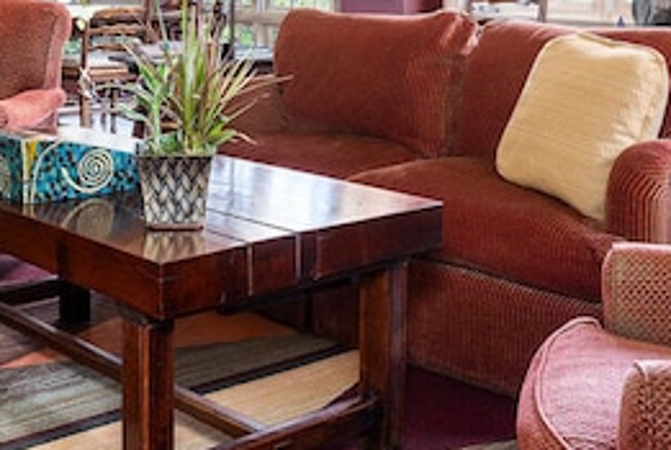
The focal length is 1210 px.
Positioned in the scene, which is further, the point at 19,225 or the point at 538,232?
the point at 538,232

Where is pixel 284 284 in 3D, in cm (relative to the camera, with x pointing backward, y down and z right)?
(-224, 11, -10)

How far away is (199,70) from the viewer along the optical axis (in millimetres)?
2283

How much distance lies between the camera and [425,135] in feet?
12.2

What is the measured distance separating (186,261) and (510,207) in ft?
3.79

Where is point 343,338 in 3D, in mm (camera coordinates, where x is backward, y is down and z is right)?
(-3390, 309, 19)

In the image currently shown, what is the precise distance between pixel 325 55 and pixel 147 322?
2.11 meters

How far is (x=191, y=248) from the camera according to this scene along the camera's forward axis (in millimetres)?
2134

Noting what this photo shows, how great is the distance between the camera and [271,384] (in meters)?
3.06

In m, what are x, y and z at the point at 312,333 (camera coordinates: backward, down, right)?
(-3.47, 0.30, -0.07)

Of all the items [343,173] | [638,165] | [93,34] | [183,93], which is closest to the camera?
[183,93]

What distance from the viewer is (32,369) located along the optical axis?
3.14m

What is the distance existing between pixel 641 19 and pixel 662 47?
1522 mm

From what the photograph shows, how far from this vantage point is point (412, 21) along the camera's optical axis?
153 inches

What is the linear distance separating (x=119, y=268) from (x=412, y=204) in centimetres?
70

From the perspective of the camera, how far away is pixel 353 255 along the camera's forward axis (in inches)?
93.7

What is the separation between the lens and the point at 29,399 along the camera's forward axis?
2.92 metres

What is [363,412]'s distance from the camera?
8.39ft

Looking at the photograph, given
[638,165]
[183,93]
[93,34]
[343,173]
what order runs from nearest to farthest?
[183,93] → [638,165] → [343,173] → [93,34]

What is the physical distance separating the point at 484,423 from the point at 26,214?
3.80ft

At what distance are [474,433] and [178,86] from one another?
1072 millimetres

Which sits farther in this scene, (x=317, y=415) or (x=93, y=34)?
(x=93, y=34)
